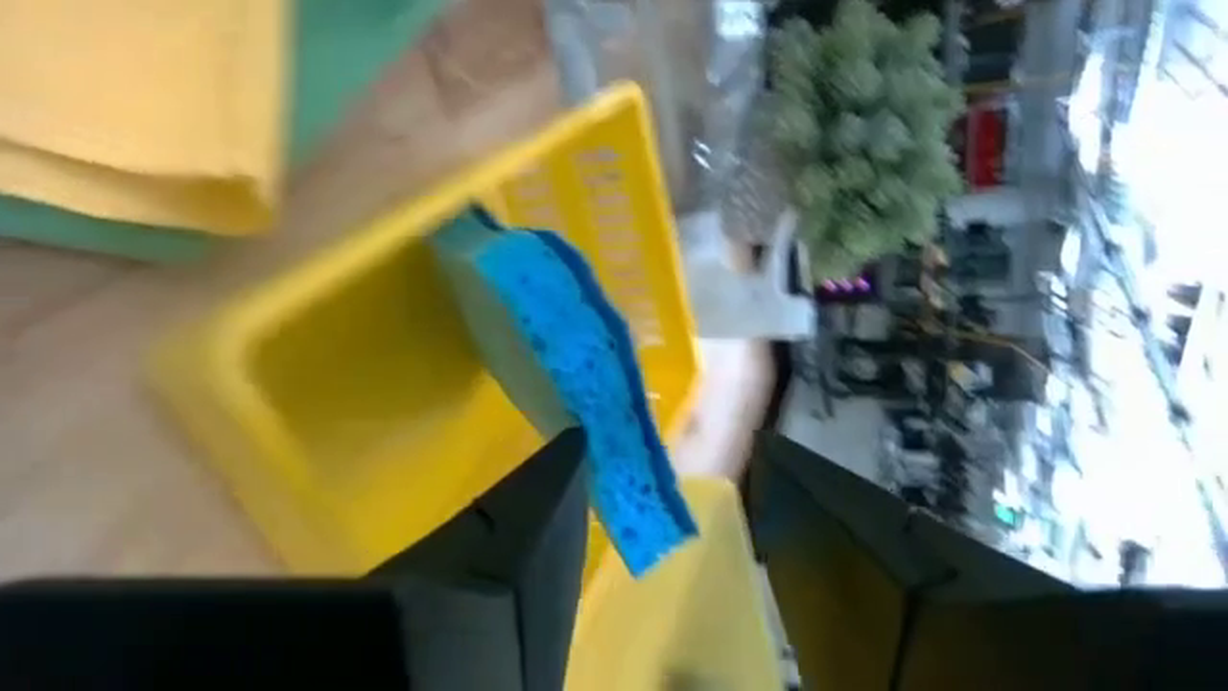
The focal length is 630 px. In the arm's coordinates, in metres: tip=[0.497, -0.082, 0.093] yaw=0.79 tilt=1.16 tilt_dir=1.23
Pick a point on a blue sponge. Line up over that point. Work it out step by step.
Blue sponge: at (574, 392)
Going straight down, the gripper lands at: (294, 431)
Offset right in the image ≈ 0.002 m
Offset up in the image ≈ 0.011 m
Image right, in the arm's axes = (cos(yaw), sin(yaw)) = (cos(0.79), sin(0.79)) = (0.704, 0.710)
Image up, in the arm's axes = (-sin(yaw), cos(yaw)) = (-0.710, 0.704)
Move = offset right · image right + offset up · image up = 0.002 · (0.704, 0.710) + 0.011 · (-0.710, 0.704) = (-0.006, 0.009) m
New position = tip + move = (0.497, -0.082) + (-0.006, 0.009) = (0.491, -0.073) m
Distance to move = √((-0.006)² + 0.009²) = 0.011 m
Lined up to begin with (within 0.02 m)? 0.011 < 0.02, so yes
